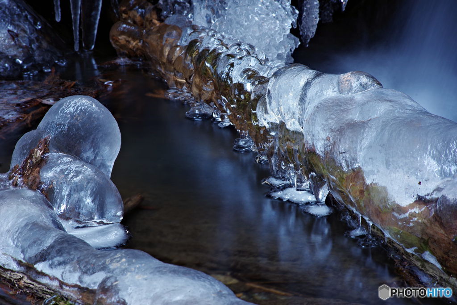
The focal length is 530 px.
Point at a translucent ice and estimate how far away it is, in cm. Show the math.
Location: (75, 165)
Edge pixels: (59, 101), (87, 224)
Apparent span = √((87 - 59)² + (224 - 101)²) = 126 px
Real span ≈ 15.0 cm
Distance = focal length · real span / apparent span = 530 · 15.0 / 126 = 63.1 cm
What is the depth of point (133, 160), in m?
0.748
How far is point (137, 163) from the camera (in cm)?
73.8
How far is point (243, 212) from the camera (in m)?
0.609
